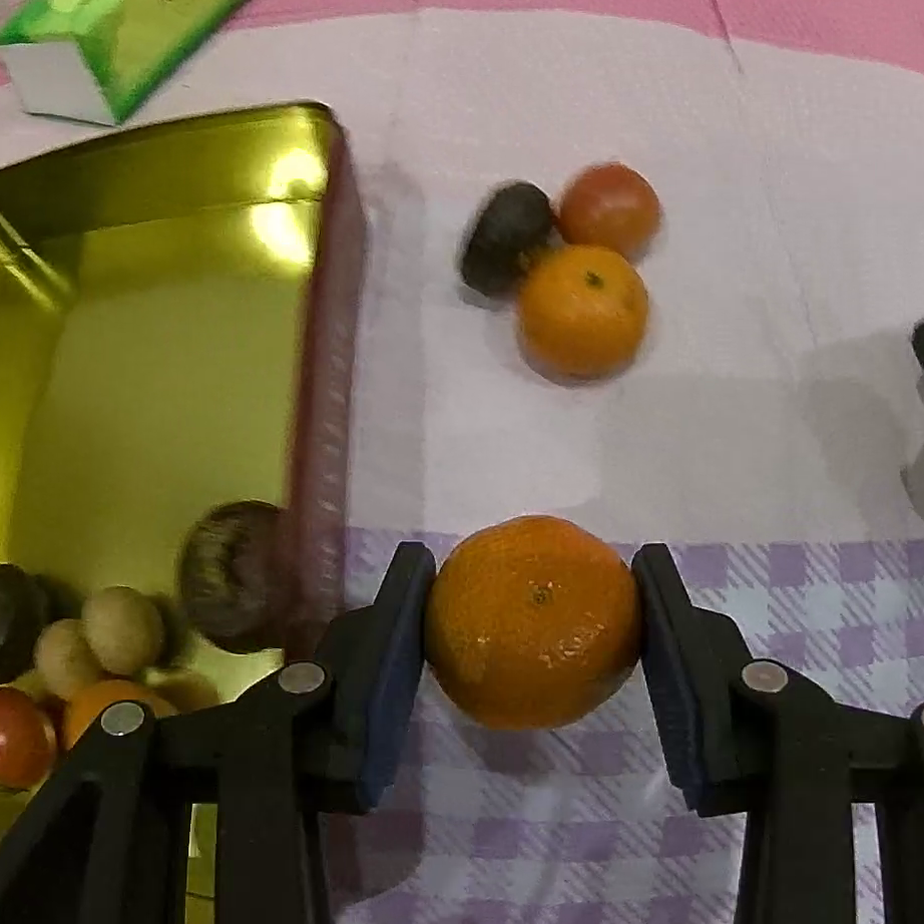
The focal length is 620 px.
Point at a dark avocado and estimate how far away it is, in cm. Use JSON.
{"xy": [513, 225], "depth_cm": 17.4}
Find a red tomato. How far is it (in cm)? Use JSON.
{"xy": [607, 207], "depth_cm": 18.2}
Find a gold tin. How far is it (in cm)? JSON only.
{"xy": [123, 348], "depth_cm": 18.2}
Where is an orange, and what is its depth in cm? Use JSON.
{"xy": [529, 605], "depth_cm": 9.8}
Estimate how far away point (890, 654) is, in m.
0.157
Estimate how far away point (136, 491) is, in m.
0.164
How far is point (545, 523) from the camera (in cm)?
11.3
